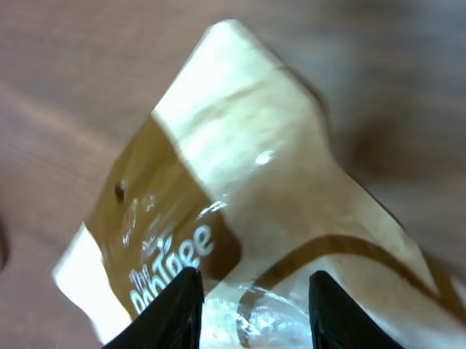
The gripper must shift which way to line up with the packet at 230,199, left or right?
Left, no doubt.
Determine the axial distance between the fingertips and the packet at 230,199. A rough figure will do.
3 cm more.
